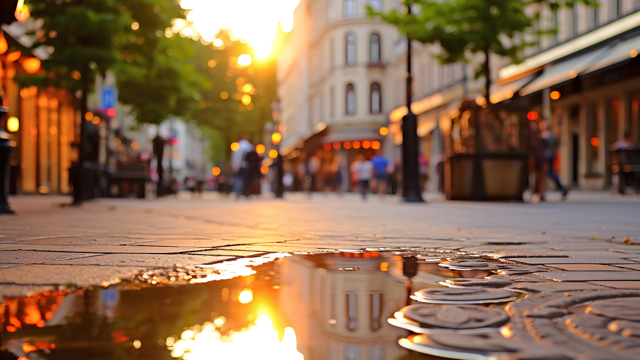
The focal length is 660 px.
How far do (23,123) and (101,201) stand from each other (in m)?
9.11

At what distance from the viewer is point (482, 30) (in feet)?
46.0

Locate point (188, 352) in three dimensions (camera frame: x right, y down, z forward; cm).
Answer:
(-26, 35, 133)

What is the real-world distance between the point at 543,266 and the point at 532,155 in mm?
11708

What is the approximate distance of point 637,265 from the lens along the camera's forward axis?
298 centimetres

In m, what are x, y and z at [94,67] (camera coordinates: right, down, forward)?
(-4.30, -2.15, 12.65)

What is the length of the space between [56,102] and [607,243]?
87.1 ft

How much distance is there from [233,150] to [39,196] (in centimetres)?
683

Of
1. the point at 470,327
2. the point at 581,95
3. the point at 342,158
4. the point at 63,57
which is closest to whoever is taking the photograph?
the point at 470,327

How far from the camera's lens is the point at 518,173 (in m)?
13.4

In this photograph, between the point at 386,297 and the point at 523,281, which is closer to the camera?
the point at 386,297

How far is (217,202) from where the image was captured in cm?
1545

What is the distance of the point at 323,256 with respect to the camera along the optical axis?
3284 millimetres

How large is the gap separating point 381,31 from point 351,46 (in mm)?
2239

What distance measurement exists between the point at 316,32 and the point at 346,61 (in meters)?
7.76

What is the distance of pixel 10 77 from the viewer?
20743mm

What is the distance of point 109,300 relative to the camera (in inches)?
76.8

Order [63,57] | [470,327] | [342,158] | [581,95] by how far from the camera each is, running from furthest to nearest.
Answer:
[342,158], [581,95], [63,57], [470,327]

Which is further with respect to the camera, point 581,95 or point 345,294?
point 581,95

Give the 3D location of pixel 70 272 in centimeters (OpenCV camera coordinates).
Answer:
(-95, 35, 253)

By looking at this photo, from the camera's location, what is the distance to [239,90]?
3209 centimetres

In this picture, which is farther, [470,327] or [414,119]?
[414,119]

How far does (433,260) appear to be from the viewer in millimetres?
3109
